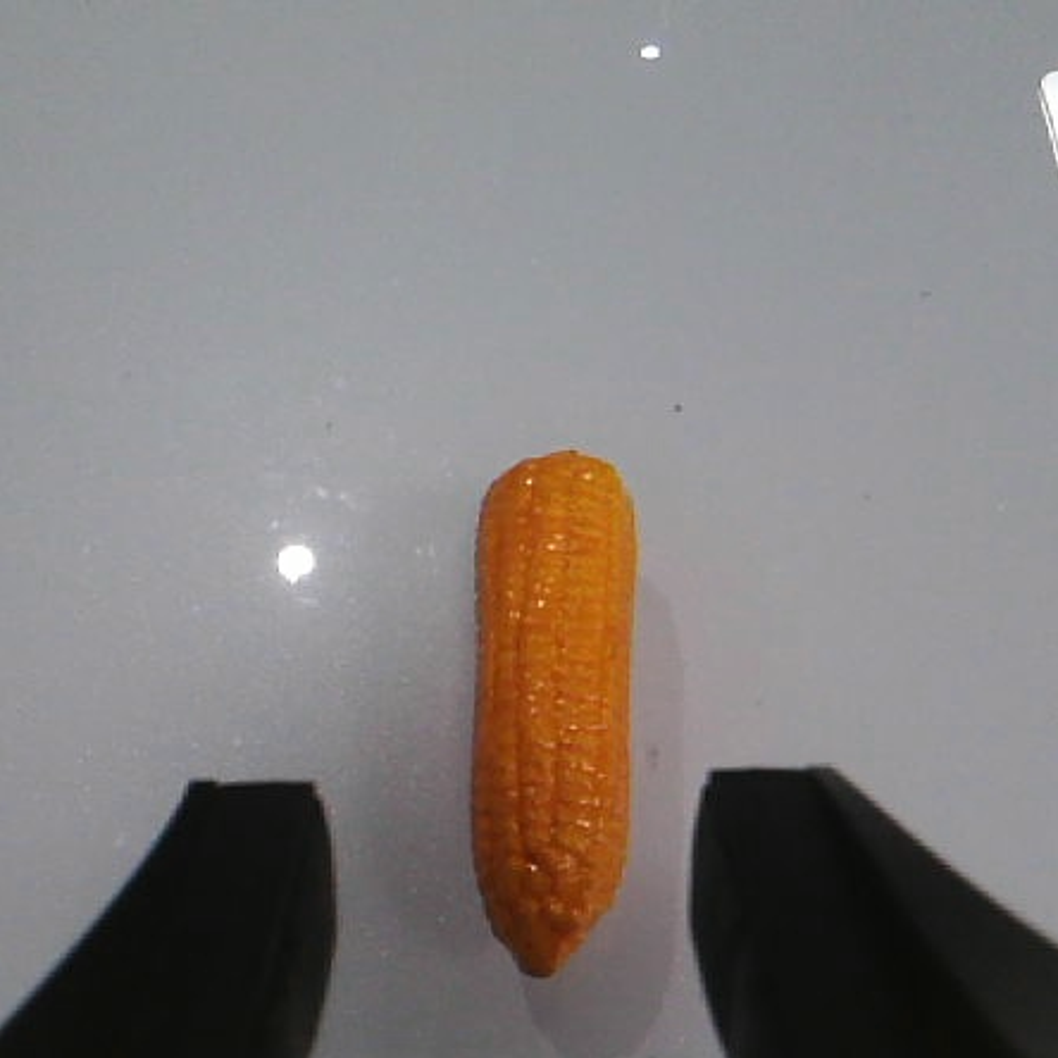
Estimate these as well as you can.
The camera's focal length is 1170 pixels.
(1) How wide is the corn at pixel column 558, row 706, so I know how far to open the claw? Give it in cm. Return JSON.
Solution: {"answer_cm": 3.7}
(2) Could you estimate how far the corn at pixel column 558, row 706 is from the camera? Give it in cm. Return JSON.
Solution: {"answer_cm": 27.1}
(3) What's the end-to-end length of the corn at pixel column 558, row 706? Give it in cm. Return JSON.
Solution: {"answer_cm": 12.7}
